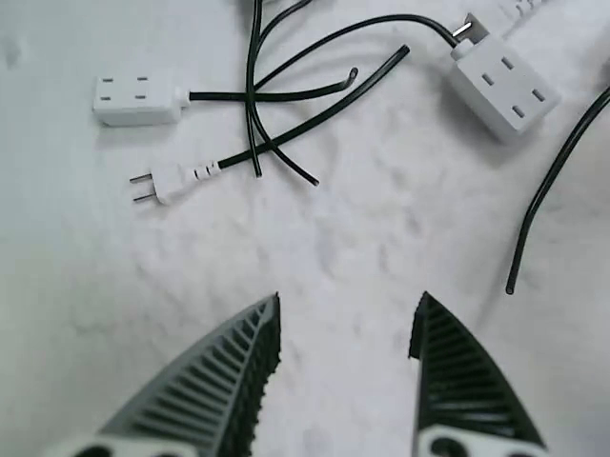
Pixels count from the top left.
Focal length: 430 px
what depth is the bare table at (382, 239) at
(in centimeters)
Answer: 23 cm
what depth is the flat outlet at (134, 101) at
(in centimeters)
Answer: 25 cm
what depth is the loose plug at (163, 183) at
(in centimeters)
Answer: 25 cm
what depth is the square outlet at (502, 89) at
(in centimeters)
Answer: 21 cm
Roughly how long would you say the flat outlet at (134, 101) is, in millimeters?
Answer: 50 mm
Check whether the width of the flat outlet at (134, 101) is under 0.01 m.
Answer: Nope
